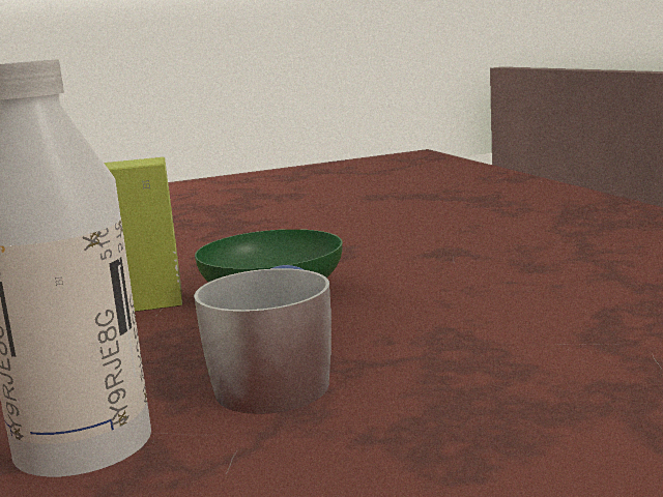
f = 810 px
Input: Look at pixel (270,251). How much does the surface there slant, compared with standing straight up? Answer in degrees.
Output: 34°
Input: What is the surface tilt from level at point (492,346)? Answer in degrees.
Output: 0°
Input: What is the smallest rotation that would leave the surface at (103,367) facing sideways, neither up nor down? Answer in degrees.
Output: 0°
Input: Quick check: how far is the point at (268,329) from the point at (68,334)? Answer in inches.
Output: 3.4 inches
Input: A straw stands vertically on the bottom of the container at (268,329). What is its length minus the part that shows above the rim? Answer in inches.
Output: 1.8 inches
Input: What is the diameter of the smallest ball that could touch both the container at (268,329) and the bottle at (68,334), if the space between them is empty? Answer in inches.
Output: 1.2 inches
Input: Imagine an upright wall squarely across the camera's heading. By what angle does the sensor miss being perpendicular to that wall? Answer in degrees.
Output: 75°
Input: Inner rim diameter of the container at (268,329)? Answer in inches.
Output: 2.4 inches
